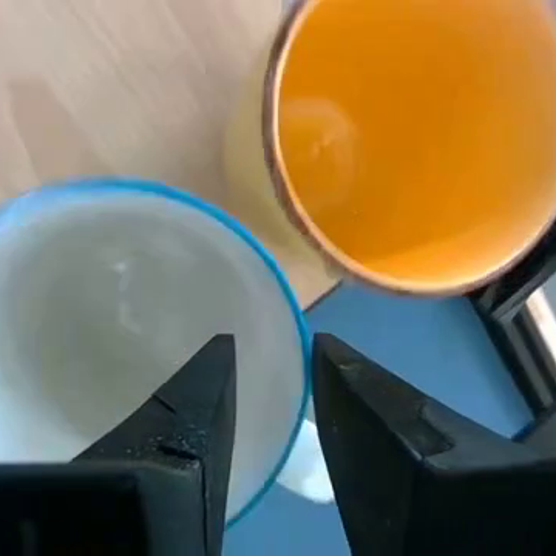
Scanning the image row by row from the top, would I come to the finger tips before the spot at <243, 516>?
Yes
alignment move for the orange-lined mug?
Right: 1.7 inches / up: 1.5 inches
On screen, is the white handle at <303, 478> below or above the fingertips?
Below
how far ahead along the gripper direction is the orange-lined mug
5.0 inches
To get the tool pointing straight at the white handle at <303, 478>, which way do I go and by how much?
Right: 1.1 inches / down: 6.6 inches
